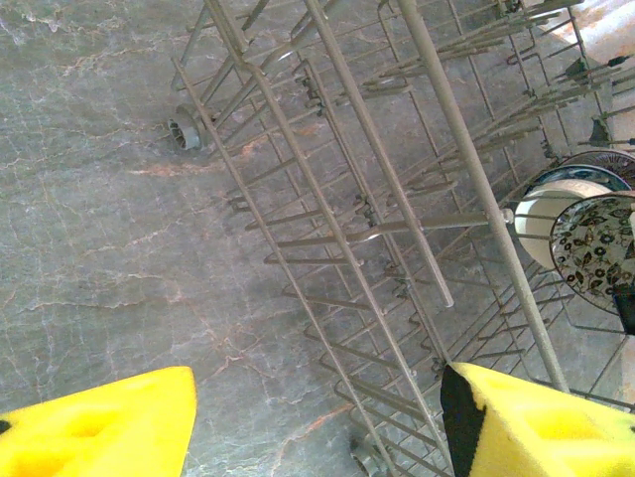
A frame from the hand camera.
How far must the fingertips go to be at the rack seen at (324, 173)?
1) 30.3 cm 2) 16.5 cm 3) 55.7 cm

1)

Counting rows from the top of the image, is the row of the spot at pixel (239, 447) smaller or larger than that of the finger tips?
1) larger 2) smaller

1)

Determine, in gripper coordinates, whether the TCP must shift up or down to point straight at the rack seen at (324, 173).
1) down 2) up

1)

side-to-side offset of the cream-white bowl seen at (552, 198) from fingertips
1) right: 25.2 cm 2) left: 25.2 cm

1)

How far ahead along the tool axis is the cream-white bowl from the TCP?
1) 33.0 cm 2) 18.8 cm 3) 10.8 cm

1)

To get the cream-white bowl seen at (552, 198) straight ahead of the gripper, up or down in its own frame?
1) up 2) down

2)

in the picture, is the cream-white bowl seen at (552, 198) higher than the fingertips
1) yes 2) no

1)

